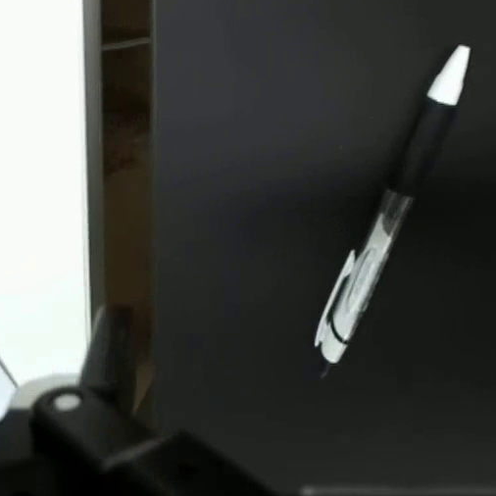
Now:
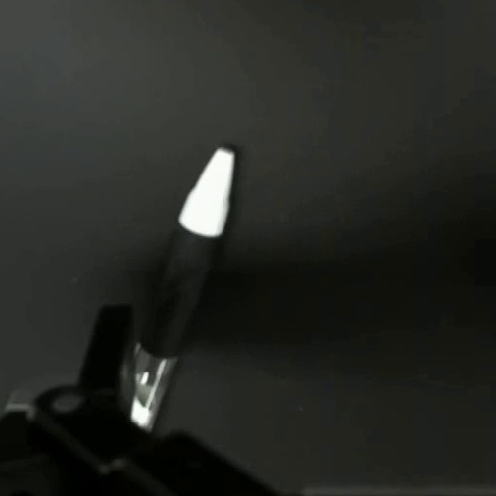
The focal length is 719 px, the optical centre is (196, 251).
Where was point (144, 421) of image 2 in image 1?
[385, 249]
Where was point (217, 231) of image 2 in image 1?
[454, 102]
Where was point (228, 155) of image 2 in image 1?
[466, 49]
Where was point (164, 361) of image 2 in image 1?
[406, 200]
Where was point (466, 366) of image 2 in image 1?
out of view
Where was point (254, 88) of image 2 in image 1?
[484, 4]
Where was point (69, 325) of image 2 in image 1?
[332, 181]
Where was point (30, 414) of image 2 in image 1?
on the gripper
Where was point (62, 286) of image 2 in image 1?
[331, 152]
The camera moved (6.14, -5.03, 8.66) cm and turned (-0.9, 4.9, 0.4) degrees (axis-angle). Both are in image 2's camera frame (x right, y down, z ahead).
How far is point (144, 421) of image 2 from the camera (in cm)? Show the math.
Match in image 1: (385, 249)
Lens distortion: small
Without the rotation = (385, 249) rotated by (0.9, -4.9, -0.4) degrees = (321, 237)
Shift in y = 237 − 421 = -184 px
Pixels from centre = 237 − 251 = -14 px
Depth = (focal length × move down − pixels from centre × move ahead) ÷ shift = (719 × (-5.03) − (-14) × 8.66) ÷ (-184) = (-3616.57 − (-121.24)) ÷ (-184) = -3495.33 ÷ (-184) = 19.0 cm
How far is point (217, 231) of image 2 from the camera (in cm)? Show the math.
Match in image 1: (454, 102)
Lens distortion: small
Without the rotation = (454, 102) rotated by (0.9, -4.9, -0.4) degrees = (386, 93)
Shift in x = 386 − 217 = 169 px
Pixels from centre = 386 − 196 = 190 px
Depth = (focal length × move right − pixels from centre × move ahead) ÷ shift = (719 × 6.14 − 190 × 8.66) ÷ 169 = (4414.66 − 1645.4) ÷ 169 = 2769.26 ÷ 169 = 16.4 cm
